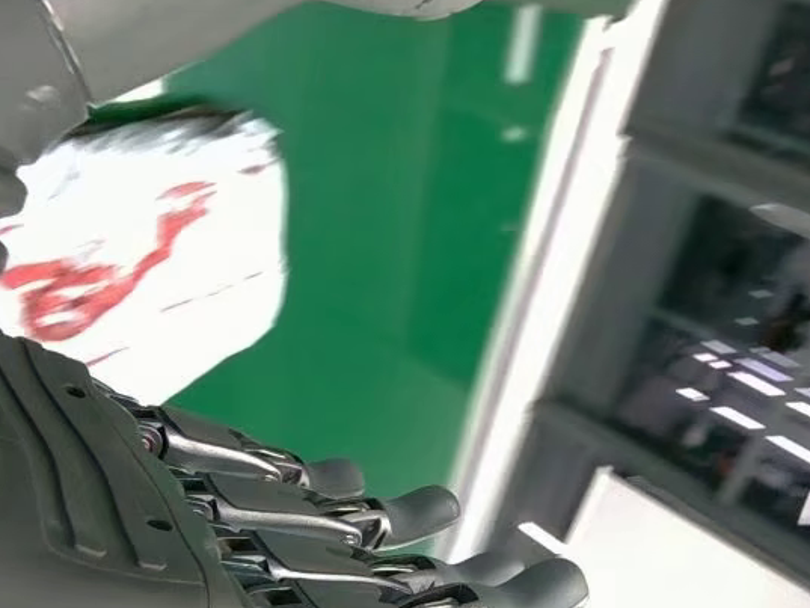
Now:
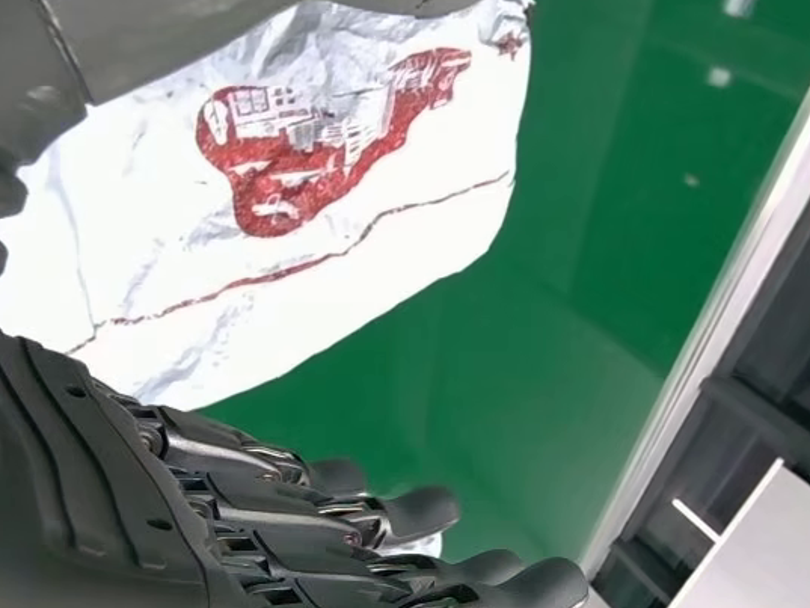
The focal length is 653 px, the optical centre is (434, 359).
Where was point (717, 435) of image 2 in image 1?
[554, 455]
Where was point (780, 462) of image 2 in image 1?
[605, 469]
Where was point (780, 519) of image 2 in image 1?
[616, 523]
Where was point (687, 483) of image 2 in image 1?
[534, 503]
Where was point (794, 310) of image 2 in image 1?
[603, 333]
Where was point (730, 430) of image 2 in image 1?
[565, 449]
